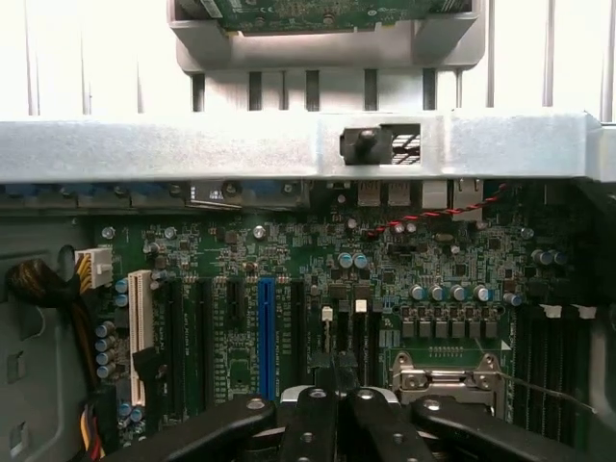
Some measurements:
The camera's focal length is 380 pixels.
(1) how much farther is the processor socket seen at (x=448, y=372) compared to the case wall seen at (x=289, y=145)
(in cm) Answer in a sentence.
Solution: Behind the case wall seen at (x=289, y=145), at a greater camera distance, sits the processor socket seen at (x=448, y=372), by 14.7 cm.
